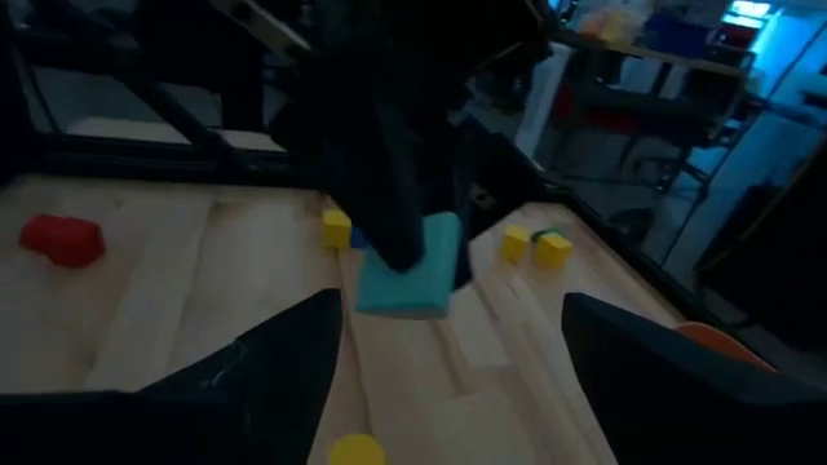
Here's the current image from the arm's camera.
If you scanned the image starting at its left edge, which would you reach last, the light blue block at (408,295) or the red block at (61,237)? The light blue block.
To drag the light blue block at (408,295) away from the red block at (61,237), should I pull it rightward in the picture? Yes.
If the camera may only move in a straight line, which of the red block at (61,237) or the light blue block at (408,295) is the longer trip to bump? The red block.
